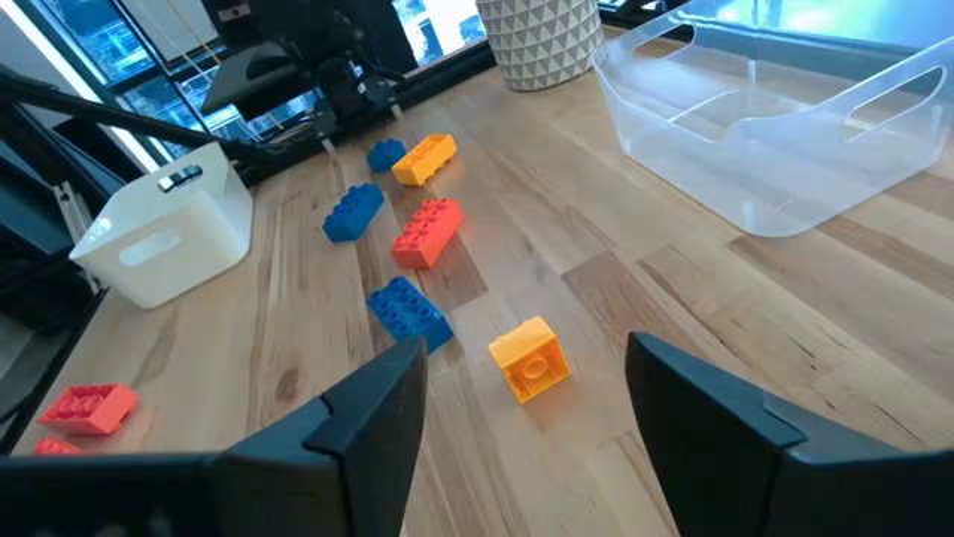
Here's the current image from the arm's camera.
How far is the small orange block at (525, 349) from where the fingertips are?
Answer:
136 mm.
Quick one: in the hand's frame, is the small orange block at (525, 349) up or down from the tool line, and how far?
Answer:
Move the gripper 68 mm down.
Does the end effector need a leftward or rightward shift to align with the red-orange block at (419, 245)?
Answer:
Left, no doubt.
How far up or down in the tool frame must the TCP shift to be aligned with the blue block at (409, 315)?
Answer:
Move 82 mm down.
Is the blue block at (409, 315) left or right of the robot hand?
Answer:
Left, no doubt.
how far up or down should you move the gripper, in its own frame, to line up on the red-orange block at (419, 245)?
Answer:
Go 59 mm down.
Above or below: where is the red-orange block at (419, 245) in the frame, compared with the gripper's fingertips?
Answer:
The red-orange block at (419, 245) appears above the gripper's fingertips in the frame.
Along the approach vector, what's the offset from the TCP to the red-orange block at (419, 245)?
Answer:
Estimated 258 mm.
